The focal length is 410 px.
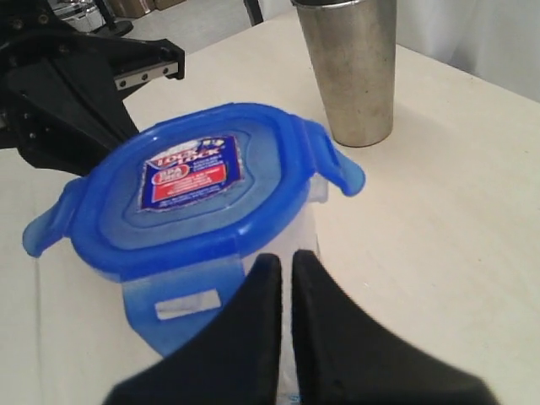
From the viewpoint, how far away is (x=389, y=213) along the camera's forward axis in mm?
339

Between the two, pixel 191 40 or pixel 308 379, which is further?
pixel 191 40

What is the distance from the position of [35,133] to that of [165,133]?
0.077 metres

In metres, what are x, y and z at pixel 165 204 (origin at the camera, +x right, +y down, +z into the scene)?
(-0.034, 0.006, 0.137)

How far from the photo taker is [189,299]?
0.118 m

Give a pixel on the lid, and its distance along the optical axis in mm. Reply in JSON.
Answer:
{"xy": [185, 191], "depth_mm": 140}

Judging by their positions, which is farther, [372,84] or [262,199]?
[372,84]

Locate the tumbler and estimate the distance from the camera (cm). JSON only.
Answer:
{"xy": [350, 67], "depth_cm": 35.1}

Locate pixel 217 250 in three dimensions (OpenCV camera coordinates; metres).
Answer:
(-0.015, 0.018, 0.118)

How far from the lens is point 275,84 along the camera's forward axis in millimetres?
558

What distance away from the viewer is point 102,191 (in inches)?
6.04

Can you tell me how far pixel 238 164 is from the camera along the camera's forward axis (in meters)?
0.144

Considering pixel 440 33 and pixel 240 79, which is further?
pixel 240 79

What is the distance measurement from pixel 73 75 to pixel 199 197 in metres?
0.115

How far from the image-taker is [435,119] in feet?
1.371

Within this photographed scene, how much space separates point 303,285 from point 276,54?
581 mm

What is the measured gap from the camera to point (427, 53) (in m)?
0.522

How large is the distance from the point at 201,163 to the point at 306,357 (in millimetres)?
86

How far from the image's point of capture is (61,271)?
382 mm
